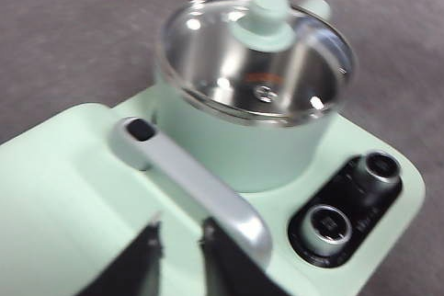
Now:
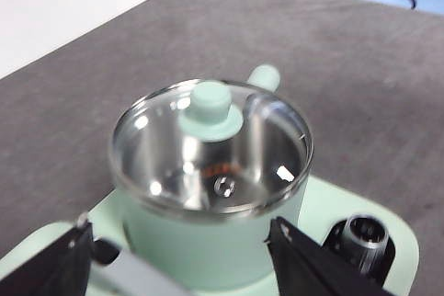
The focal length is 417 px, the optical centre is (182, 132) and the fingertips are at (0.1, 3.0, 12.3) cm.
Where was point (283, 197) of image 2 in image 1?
[316, 115]
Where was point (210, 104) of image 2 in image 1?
[268, 13]
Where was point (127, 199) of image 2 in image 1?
[166, 92]
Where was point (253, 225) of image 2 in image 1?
[280, 134]
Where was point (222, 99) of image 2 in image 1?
[281, 11]
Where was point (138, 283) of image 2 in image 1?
[170, 160]
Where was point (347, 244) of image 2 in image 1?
[359, 175]
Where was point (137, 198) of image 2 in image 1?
[179, 88]
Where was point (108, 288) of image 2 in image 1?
[140, 163]
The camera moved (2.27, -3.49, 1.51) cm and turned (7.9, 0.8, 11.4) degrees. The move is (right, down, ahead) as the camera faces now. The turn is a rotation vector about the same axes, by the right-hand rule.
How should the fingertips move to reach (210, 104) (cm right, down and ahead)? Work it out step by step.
In image 1: (268, 13)
Lens distortion: small
With the camera's turn undone = (268, 13) rotated by (-7.9, -0.8, -11.4) degrees = (241, 60)
Disparity in y = 60 - 104 = -44 px
Pixels from centre = 60 - 132 = -72 px
Depth = (focal length · move down - pixels from centre · move ahead) / disparity = (417 · (-3.49) - (-72) · 1.51) / (-44) = (-1455.33 - (-108.72)) / (-44) = -1346.61 / (-44) = 30.6 cm
Right of the camera = (x - centre x) · depth / focal length = (210 - 182) · 30.6 / 417 = 2.1 cm
Down from the camera = (y - centre y) · depth / focal length = (104 - 132) · 30.6 / 417 = -2.1 cm
From the fingertips = (right, down, depth) - fingertips = (2.1, -2.1, 30.6) - (0.1, 3.0, 12.3) = (2.0, -5.1, 18.3) cm
Between the fingers? no
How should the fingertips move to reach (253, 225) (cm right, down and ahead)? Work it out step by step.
In image 1: (280, 134)
Lens distortion: small
With the camera's turn undone = (280, 134) rotated by (-7.9, -0.8, -11.4) degrees = (279, 172)
Disparity in y = 172 - 225 = -53 px
Pixels from centre = 172 - 132 = 40 px
Depth = (focal length · move down - pixels from centre · move ahead) / disparity = (417 · (-3.49) - 40 · 1.51) / (-53) = (-1455.33 - 60.4) / (-53) = -1515.73 / (-53) = 28.6 cm
Right of the camera = (x - centre x) · depth / focal length = (253 - 182) · 28.6 / 417 = 4.9 cm
Down from the camera = (y - centre y) · depth / focal length = (225 - 132) · 28.6 / 417 = 6.4 cm
From the fingertips = (right, down, depth) - fingertips = (4.9, 6.4, 28.6) - (0.1, 3.0, 12.3) = (4.8, 3.4, 16.3) cm
Between the fingers? no
